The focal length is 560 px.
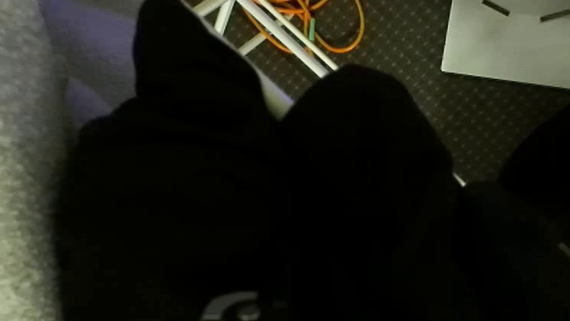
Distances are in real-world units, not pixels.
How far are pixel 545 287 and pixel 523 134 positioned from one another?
1.056 metres

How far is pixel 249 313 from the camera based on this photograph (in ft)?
0.374

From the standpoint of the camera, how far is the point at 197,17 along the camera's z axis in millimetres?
184

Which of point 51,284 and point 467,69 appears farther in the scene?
point 467,69

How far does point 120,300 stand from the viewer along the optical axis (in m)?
0.148

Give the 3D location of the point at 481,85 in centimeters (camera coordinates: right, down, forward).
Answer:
(40.6, -15.5, 113.3)

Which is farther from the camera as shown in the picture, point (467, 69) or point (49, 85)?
point (467, 69)

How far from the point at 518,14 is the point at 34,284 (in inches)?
44.51

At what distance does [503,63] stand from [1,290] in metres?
1.116

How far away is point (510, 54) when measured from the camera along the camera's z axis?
1111 millimetres

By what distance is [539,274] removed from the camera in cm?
16.6

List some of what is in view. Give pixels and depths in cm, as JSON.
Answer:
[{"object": "silver laptop", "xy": [521, 31], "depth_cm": 110.2}]

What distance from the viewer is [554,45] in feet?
3.584

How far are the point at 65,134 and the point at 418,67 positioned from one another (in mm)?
1046

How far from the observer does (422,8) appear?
113.4cm

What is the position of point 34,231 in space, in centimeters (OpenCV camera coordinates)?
(-6.8, 2.0, 16.1)

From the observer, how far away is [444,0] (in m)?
1.125

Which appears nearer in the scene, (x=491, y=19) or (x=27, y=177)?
(x=27, y=177)
